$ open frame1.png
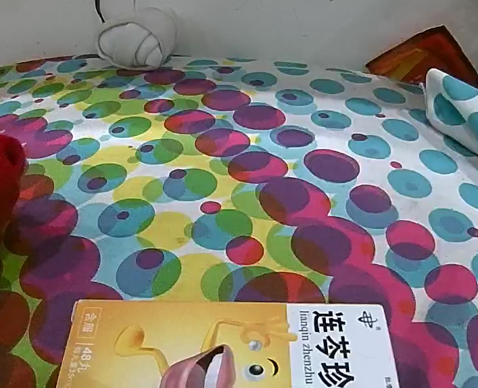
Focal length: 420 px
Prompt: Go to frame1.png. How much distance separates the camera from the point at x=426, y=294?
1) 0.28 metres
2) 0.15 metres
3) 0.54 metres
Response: 2) 0.15 metres

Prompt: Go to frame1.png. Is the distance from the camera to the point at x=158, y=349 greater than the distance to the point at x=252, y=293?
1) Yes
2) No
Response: 2) No

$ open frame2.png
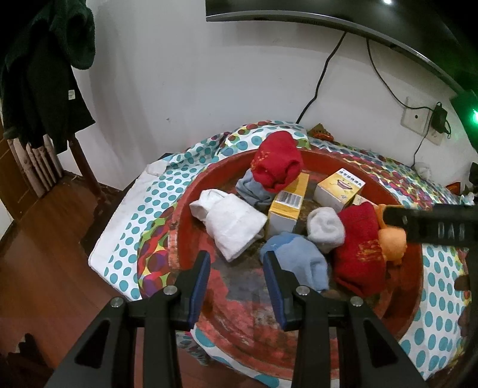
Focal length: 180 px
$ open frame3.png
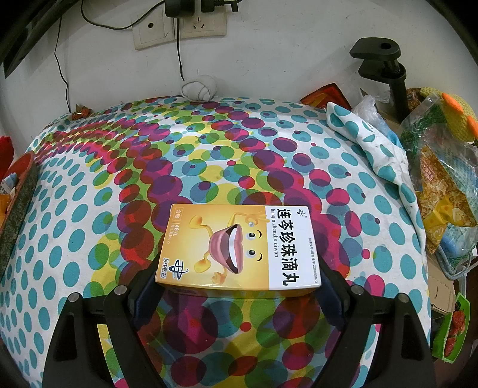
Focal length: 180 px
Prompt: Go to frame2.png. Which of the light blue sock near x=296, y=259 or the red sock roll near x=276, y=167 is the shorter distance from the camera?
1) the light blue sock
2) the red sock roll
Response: 1) the light blue sock

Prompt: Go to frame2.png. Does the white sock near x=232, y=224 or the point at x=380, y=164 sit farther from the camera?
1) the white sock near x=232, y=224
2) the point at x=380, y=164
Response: 2) the point at x=380, y=164

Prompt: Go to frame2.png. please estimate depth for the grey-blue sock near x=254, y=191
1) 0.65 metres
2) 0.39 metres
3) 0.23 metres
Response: 3) 0.23 metres

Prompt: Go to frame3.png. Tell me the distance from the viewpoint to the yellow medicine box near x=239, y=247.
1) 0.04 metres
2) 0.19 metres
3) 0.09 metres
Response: 3) 0.09 metres

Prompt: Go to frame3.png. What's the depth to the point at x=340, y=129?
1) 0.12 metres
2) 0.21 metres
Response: 2) 0.21 metres

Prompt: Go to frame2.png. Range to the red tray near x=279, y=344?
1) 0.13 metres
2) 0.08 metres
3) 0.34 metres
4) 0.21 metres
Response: 1) 0.13 metres

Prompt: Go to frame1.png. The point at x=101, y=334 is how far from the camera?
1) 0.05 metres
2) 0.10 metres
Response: 2) 0.10 metres

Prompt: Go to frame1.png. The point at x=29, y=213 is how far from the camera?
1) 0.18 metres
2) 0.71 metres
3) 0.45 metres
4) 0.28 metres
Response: 1) 0.18 metres

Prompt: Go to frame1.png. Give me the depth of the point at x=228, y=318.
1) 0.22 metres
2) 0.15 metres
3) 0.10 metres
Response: 3) 0.10 metres

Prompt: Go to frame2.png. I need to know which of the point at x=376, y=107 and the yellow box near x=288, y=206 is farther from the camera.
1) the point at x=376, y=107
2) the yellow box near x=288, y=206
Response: 1) the point at x=376, y=107

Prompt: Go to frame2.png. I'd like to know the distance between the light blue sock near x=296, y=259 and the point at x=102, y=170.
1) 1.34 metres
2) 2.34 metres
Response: 1) 1.34 metres

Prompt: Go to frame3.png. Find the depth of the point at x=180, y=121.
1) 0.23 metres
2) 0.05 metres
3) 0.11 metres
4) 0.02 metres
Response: 1) 0.23 metres

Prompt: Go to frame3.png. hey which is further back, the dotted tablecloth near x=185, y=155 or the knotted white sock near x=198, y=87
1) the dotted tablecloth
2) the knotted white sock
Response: 2) the knotted white sock

